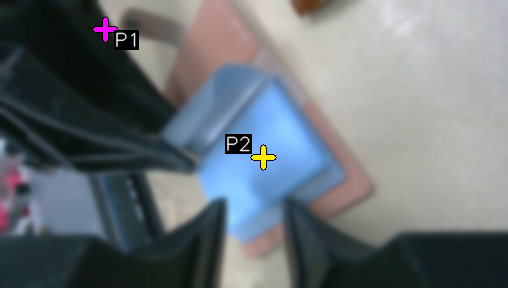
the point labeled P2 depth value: 15.4 centimeters
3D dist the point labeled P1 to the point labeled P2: 11.6 centimeters
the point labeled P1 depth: 14.6 centimeters
